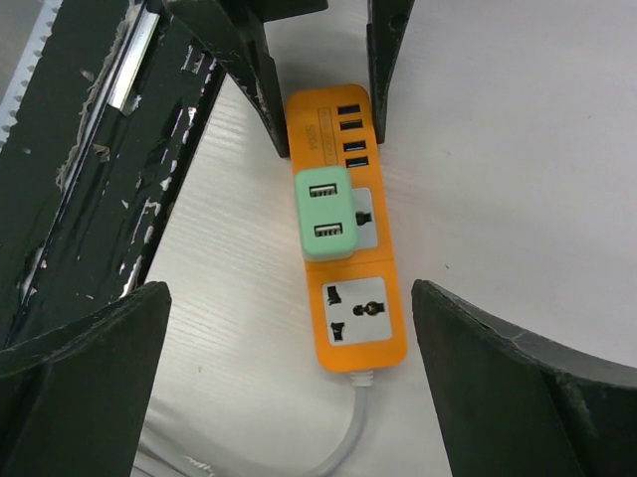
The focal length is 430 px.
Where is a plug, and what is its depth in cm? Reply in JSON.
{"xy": [324, 213], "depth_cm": 19.0}
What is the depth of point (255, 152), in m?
0.27
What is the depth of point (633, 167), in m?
0.26
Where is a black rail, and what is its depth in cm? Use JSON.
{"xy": [102, 179], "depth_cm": 27.5}
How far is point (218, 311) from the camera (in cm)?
26.4
